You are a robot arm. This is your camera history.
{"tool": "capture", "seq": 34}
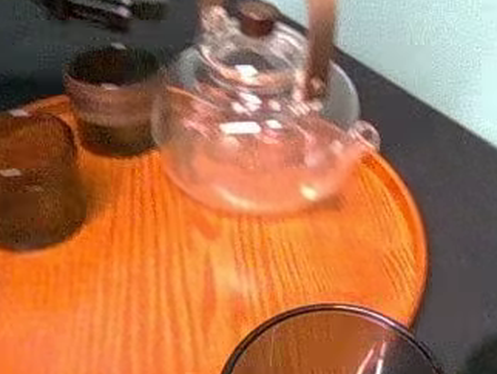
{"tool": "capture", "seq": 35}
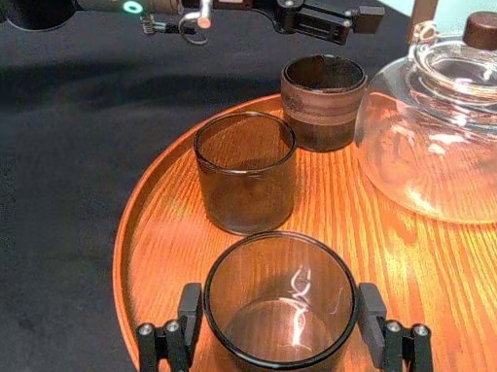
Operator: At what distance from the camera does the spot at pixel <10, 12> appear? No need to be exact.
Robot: ~29 cm
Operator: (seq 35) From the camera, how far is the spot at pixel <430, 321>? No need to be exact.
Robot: ~21 cm
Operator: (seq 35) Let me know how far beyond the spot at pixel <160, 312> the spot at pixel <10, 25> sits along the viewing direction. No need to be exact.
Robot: ~40 cm
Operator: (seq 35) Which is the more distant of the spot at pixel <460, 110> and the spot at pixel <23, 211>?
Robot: The spot at pixel <23, 211>
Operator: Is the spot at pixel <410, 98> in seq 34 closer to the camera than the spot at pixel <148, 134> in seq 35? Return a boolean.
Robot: False
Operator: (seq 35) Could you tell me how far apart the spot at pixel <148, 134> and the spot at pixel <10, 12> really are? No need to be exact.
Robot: ~14 cm
